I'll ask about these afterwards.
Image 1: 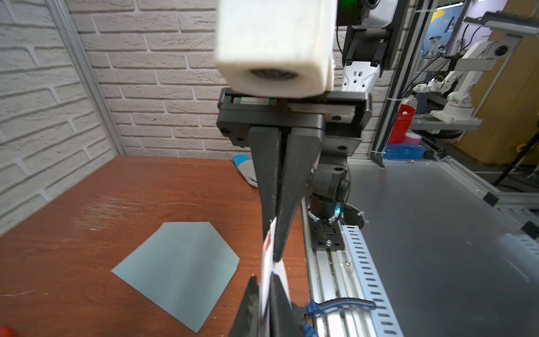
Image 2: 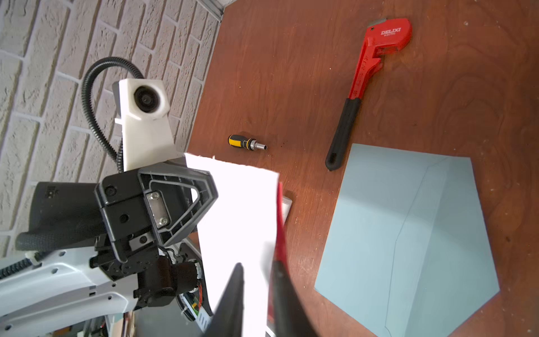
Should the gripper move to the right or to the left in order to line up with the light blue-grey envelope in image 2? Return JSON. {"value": "right"}
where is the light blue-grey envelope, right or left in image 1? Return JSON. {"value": "left"}
